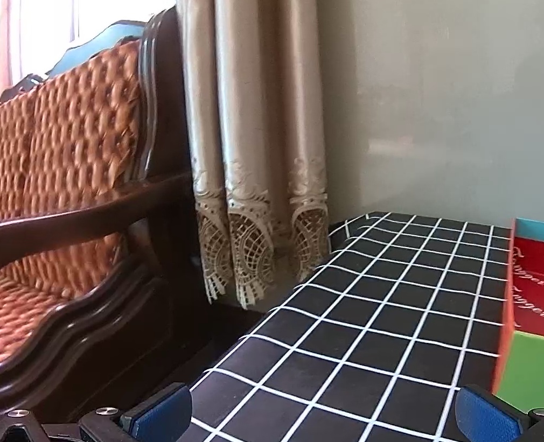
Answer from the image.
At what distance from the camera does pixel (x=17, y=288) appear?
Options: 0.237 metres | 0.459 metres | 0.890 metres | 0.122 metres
0.890 metres
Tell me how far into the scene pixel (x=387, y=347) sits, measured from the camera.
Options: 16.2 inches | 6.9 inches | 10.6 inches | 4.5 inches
10.6 inches
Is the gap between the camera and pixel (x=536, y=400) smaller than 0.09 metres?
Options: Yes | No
No
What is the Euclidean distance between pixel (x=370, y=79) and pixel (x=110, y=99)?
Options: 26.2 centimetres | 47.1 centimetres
47.1 centimetres
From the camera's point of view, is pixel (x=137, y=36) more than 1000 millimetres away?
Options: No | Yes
No
